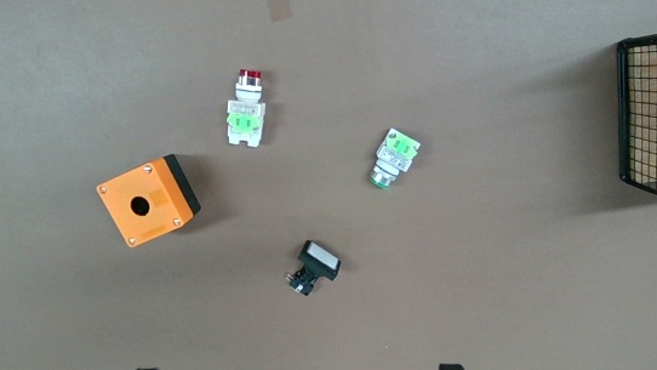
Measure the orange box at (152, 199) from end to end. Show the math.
Physical size ≈ 8.8 cm
Endpoints: (114, 219), (186, 182)
Size in pixels = √((186 - 114)² + (219 - 182)²) = 81 px
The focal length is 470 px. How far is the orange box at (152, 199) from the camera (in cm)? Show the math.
Depth = focal length · physical size / size in pixels = 470 · 8.8 / 81 = 51.1 cm
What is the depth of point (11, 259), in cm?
59.9
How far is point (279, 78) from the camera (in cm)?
52.8
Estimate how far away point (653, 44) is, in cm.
44.8
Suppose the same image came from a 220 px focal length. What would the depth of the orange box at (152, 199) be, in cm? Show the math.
Depth = focal length · physical size / size in pixels = 220 · 8.8 / 81 = 23.9 cm
